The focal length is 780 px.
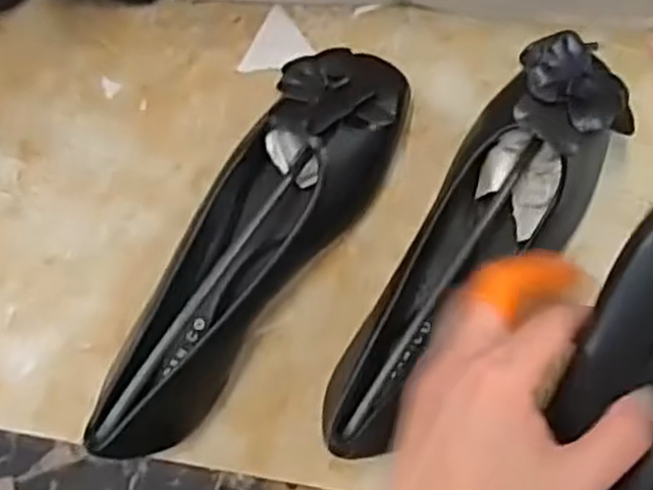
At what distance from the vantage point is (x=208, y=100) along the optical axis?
1.595 feet

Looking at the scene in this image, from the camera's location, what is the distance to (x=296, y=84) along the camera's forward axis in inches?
16.57

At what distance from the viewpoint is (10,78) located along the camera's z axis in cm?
50.9

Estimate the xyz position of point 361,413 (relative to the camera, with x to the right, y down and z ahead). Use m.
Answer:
(0.018, 0.079, 0.371)

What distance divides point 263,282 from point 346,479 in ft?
0.37

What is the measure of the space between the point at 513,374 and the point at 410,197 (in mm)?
169

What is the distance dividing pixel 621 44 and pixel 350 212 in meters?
0.19

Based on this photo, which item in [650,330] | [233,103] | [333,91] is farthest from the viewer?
[233,103]

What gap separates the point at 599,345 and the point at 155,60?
1.046ft

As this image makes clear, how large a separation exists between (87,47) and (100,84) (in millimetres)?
25

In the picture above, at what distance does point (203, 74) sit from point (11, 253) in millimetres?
149

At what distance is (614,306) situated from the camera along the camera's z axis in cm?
30.6

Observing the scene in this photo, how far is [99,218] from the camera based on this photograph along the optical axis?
48.3 cm

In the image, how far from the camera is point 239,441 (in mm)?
443

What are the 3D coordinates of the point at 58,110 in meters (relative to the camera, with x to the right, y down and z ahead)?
(-0.154, -0.080, 0.501)

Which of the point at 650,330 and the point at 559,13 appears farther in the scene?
the point at 559,13

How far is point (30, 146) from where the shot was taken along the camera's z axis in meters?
0.50

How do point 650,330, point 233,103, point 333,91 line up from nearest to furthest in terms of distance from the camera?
point 650,330 → point 333,91 → point 233,103

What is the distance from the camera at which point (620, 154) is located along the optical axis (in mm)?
423

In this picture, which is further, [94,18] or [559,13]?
[94,18]

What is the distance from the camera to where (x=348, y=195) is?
0.43 metres

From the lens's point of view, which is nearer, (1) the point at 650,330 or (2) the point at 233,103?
(1) the point at 650,330

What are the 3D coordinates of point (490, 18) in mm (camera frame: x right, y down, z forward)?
(97, -134, 453)
